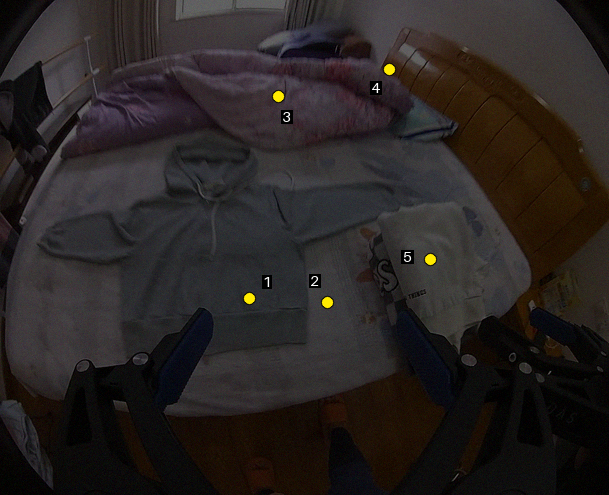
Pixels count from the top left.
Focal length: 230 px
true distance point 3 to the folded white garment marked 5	0.758 m.
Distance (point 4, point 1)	1.827 m.
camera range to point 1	0.454 m.
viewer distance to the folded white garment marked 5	0.410 m.
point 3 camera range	0.741 m.
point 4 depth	1.300 m.
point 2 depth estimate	0.483 m.
